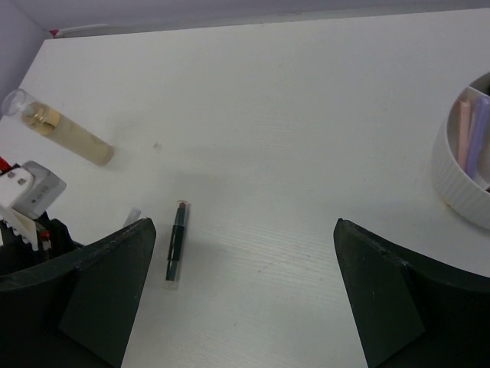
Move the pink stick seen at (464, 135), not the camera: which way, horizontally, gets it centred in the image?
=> left
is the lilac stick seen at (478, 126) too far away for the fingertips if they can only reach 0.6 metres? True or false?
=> false
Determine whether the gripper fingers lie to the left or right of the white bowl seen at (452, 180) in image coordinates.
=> left
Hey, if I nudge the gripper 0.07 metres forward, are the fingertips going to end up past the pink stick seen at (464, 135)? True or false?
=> false
